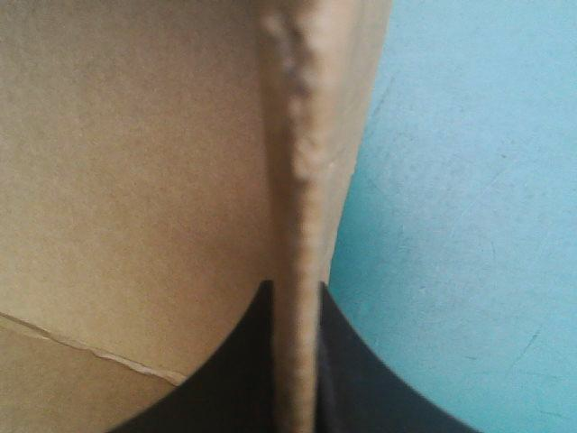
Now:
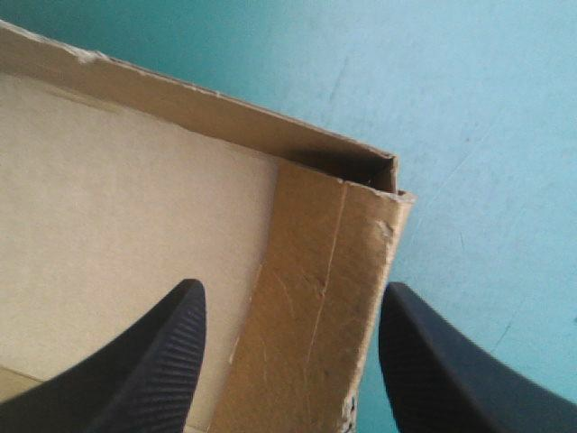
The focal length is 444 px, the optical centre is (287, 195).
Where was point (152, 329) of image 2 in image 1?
on the gripper
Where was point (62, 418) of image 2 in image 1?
on the gripper
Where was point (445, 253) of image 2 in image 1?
[487, 262]
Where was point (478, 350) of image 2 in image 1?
on the gripper
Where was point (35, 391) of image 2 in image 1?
on the gripper
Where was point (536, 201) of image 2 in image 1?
out of view
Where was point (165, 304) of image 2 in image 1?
on the gripper
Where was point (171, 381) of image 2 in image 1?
on the gripper
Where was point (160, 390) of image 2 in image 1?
on the gripper
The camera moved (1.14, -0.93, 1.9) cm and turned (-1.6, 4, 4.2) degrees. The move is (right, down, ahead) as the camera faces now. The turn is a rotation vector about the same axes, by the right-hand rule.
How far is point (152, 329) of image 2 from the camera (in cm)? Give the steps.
Match in image 1: it moves with the camera, so can't triangulate
Estimated depth: about 9.0 cm
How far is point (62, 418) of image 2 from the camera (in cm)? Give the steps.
Match in image 1: it moves with the camera, so can't triangulate
Estimated depth: about 6.0 cm
